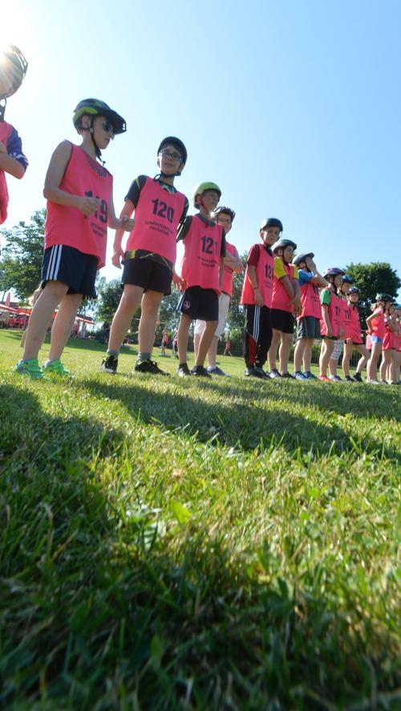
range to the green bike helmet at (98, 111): 2.5 meters
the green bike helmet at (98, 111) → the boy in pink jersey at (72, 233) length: 0.7 meters
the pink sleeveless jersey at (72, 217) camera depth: 2.4 meters
